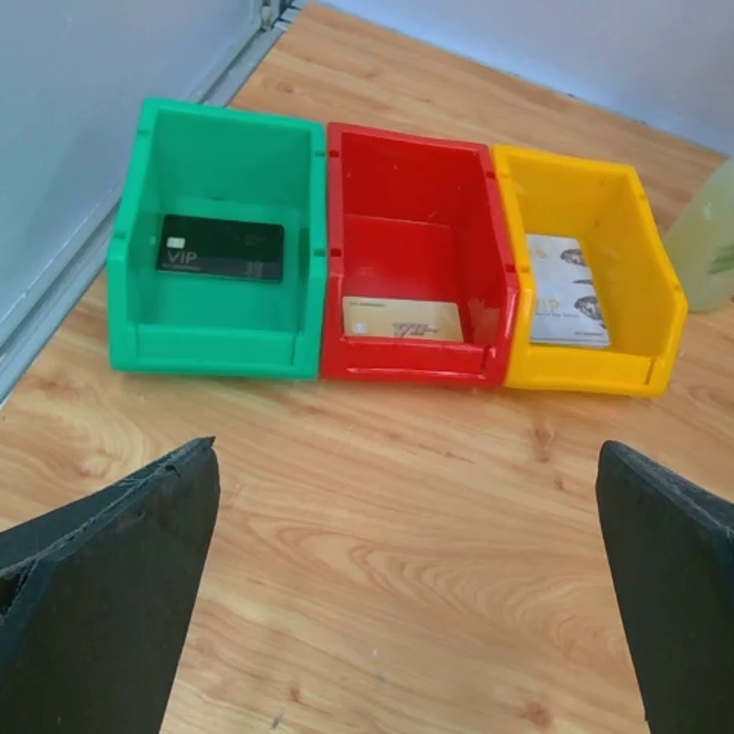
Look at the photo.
Figure out whether the yellowish credit card seen at x=375, y=317 lies left or right of the hand.
left
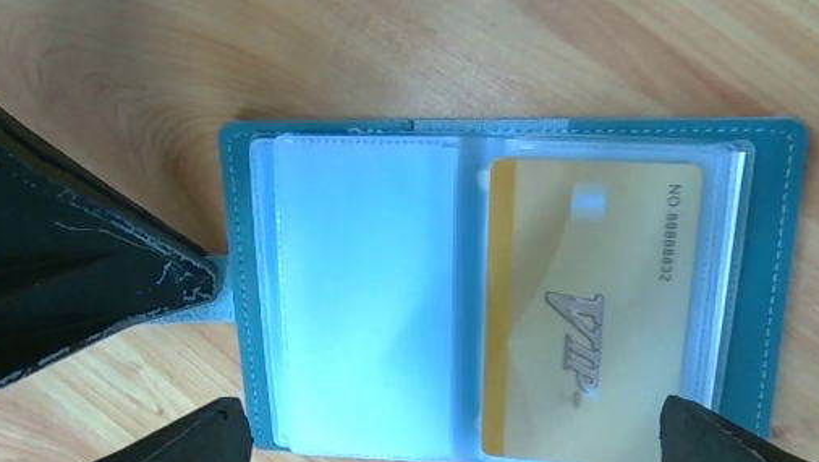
Figure out whether the yellowish credit card seen at x=589, y=219 lies left or right of the hand.
right
